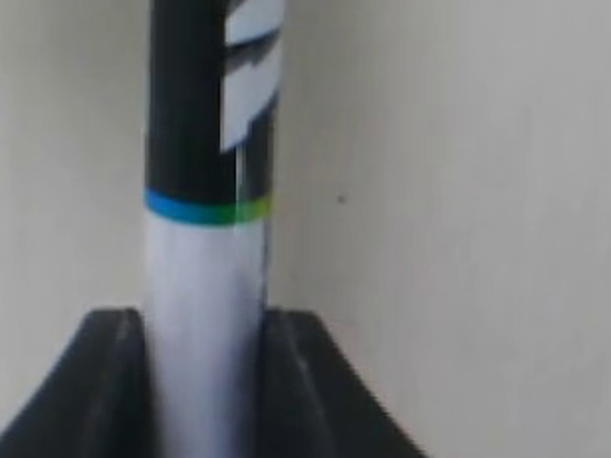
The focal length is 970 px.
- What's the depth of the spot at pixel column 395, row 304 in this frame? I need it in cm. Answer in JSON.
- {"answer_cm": 13.7}
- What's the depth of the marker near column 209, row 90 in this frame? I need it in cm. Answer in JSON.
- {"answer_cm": 9.6}
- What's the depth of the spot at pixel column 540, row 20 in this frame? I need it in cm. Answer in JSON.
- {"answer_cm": 12.1}
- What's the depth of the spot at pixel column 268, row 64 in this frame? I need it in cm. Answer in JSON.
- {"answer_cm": 9.8}
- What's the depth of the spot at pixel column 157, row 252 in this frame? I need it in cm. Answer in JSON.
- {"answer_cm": 10.5}
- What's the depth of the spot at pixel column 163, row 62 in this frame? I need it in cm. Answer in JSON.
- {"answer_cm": 9.7}
